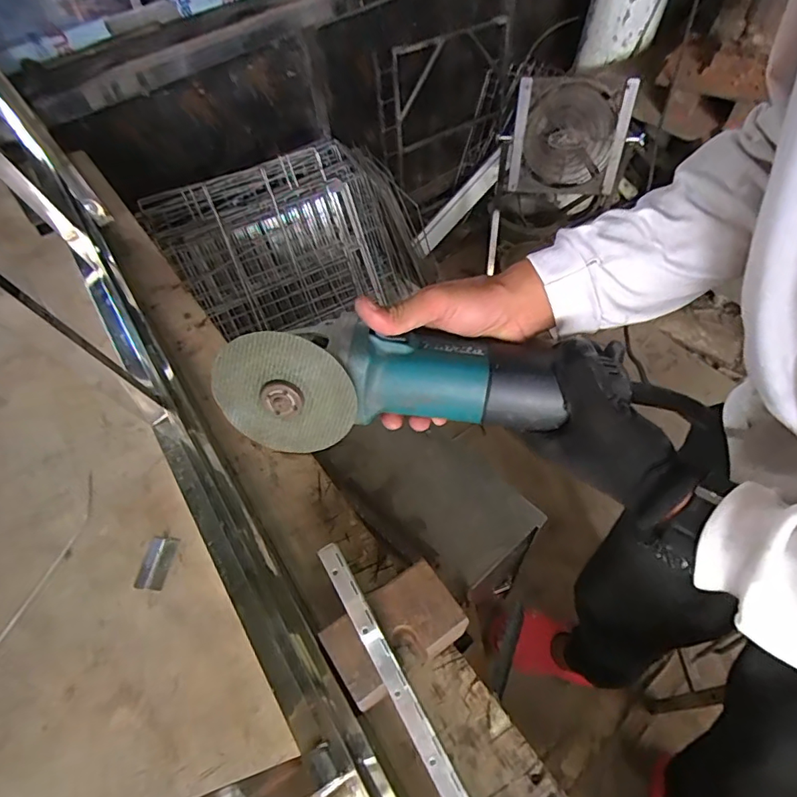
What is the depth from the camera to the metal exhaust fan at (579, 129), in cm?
136.7
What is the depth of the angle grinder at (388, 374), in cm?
36.7
